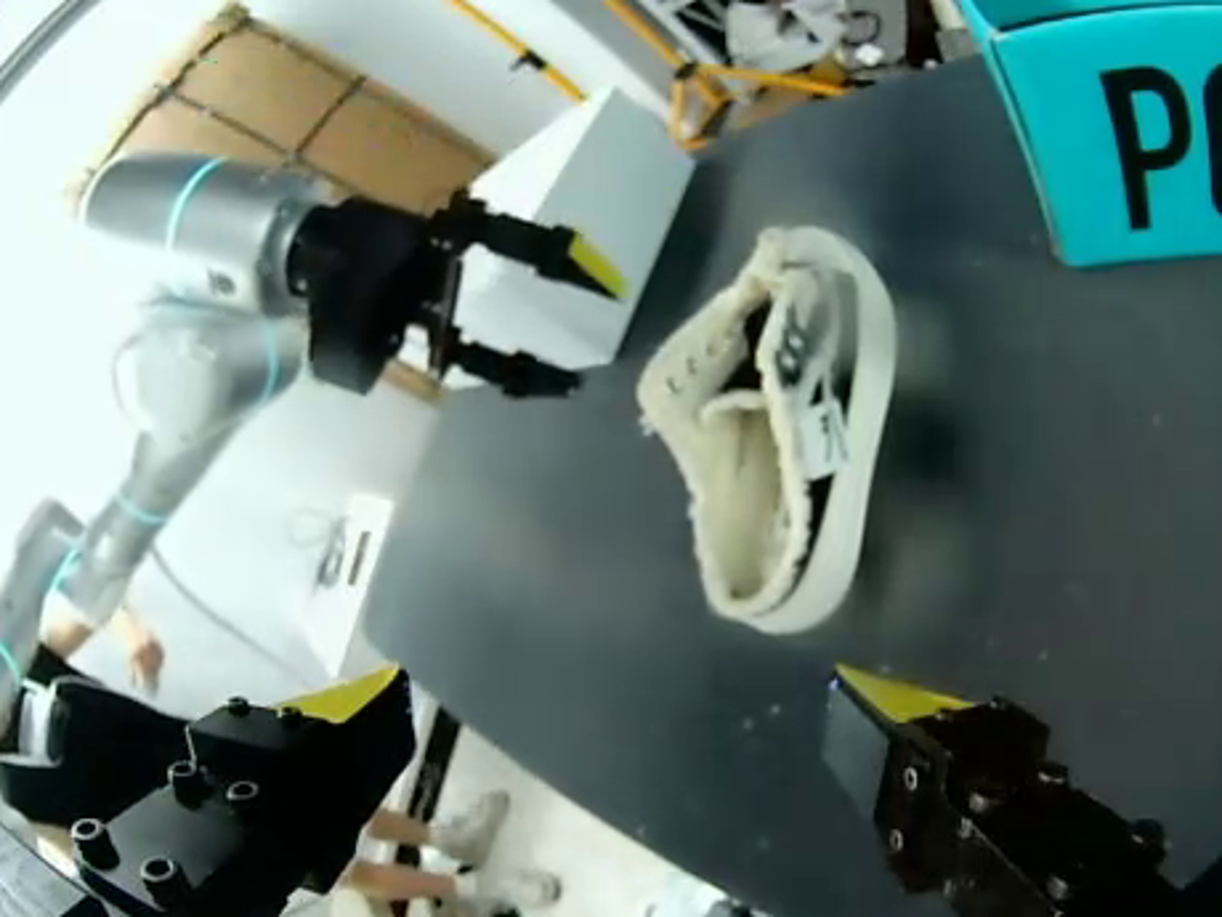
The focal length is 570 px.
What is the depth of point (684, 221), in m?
0.55
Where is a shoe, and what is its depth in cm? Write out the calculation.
Location: (771, 522)
Edges: (638, 398), (877, 448)
Span in pixels = sqrt((877 - 638)**2 + (448 - 398)**2) = 244 px
True span ~ 13.5 cm
Distance from the camera = focal length * true span / span in pixels = 570 * 13.5 / 244 = 31.5 cm
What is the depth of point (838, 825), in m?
0.22
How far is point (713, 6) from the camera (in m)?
1.77
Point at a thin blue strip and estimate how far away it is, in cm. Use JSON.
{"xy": [171, 243], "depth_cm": 23.7}
